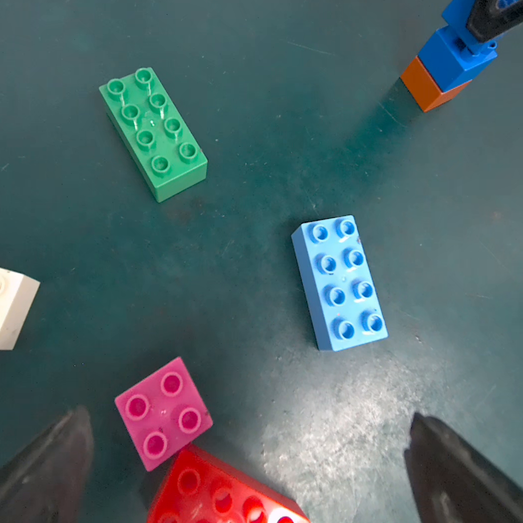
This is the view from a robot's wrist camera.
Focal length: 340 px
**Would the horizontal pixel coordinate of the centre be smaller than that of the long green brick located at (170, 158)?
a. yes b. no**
b.

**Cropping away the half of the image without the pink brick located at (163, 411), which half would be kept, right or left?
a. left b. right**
a.

